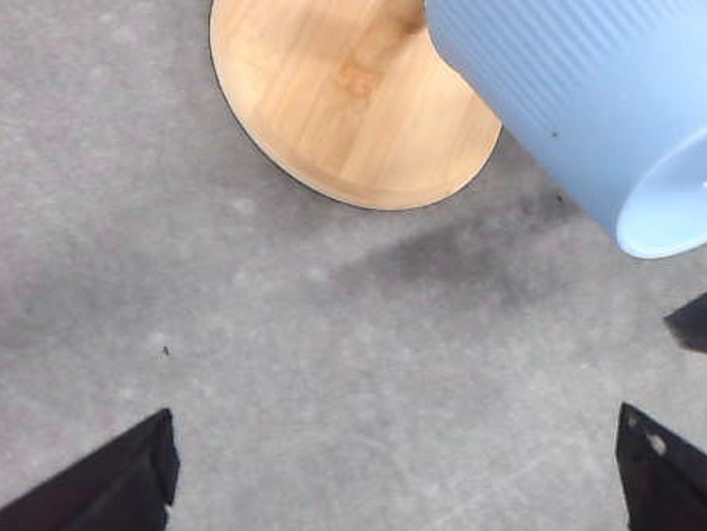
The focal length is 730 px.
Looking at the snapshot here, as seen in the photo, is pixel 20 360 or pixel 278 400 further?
pixel 278 400

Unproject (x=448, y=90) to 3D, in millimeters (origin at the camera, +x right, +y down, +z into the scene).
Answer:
(47, -87, 359)

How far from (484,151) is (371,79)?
0.069m

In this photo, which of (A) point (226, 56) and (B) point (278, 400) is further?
(A) point (226, 56)

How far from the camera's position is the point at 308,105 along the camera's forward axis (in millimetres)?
330

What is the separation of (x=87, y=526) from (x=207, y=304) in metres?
0.210

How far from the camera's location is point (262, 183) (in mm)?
326

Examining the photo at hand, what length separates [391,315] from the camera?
33.3 centimetres

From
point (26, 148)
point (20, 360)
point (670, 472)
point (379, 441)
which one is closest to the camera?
point (670, 472)

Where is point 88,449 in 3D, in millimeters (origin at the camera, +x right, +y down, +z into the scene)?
(-96, 67, 274)

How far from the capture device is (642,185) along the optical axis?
185 millimetres

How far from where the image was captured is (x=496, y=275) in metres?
0.359

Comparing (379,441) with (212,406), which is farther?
(379,441)

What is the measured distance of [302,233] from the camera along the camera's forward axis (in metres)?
0.327

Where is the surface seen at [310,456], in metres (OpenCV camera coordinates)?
(-0.018, 0.078, 0.302)

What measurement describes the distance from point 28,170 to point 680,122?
0.237 meters

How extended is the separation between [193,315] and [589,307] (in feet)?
0.663

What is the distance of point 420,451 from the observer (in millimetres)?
320

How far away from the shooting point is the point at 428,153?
0.347m

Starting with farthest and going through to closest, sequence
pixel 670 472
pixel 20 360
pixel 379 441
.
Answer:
pixel 379 441 > pixel 20 360 > pixel 670 472

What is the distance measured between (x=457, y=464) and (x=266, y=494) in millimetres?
87

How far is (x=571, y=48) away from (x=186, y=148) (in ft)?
0.590

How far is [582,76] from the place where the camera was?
19.3 cm
